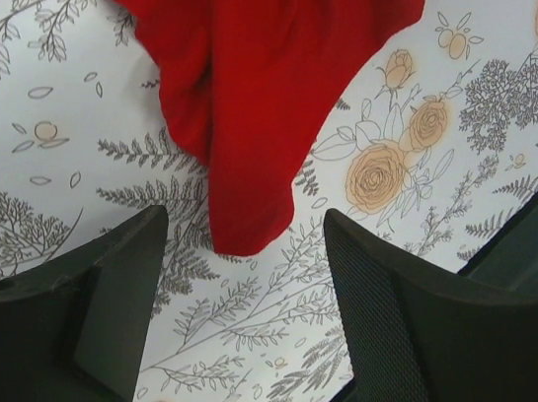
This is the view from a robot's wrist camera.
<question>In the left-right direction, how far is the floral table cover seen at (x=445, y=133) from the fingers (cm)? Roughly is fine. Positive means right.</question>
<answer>11</answer>
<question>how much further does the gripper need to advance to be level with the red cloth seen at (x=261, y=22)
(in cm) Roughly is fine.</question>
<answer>5</answer>
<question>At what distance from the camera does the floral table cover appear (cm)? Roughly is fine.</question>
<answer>22</answer>
